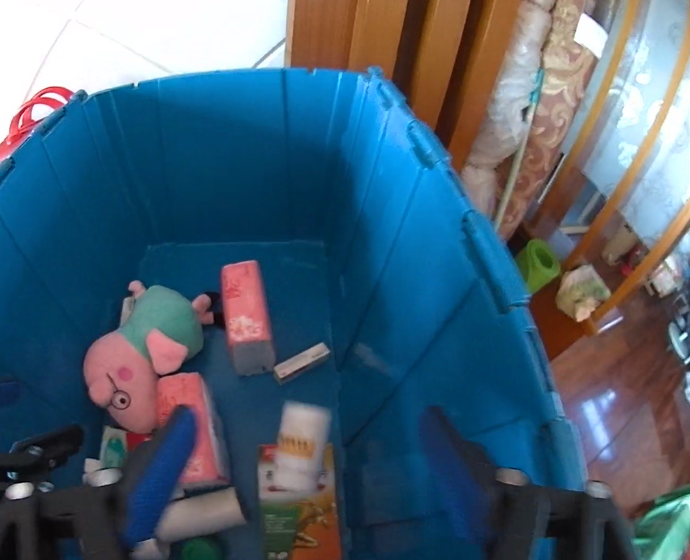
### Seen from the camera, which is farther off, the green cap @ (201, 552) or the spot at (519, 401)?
The farther one is the green cap @ (201, 552).

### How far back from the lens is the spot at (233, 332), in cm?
About 33.4 centimeters.

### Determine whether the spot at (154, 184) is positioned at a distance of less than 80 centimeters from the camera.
yes

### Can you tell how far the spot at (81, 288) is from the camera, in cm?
Around 30.2 centimeters.

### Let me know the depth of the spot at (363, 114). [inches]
Estimated at 14.5 inches.

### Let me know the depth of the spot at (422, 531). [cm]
About 16.3 centimeters from the camera.

